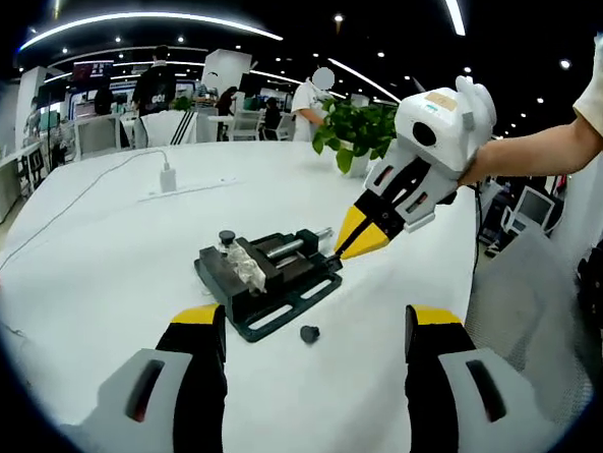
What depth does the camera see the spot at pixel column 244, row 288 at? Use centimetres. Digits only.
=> 19.1
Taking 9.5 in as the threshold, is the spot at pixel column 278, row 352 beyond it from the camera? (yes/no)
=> No.
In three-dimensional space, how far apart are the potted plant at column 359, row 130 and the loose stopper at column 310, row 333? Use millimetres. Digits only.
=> 676
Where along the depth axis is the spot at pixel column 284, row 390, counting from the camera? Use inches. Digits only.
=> 5.7
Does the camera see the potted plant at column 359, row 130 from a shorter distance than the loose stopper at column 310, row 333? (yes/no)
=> No.
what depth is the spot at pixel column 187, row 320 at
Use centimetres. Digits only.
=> 8.6
